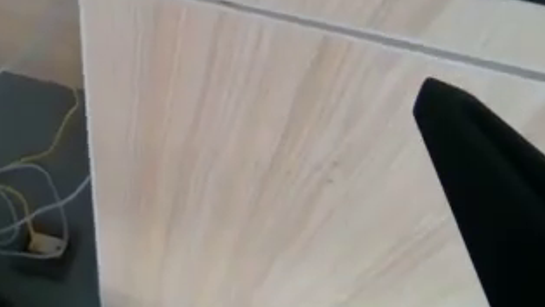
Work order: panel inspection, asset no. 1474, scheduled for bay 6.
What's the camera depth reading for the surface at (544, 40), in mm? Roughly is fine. 384 millimetres, roughly.
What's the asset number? The asset number is 1474.
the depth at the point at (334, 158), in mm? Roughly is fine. The point at (334, 158) sits about 532 millimetres away.
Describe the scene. A pale surface with a streaky wood-grain pattern fills most of the view, with a thin grey line running across it near the top. A black, tapered object juts in from the right. On the left, white and yellowish cables lie on a dark surface.
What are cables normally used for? They are normally used to carry power or data between devices.
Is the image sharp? No, it's rather blurry.
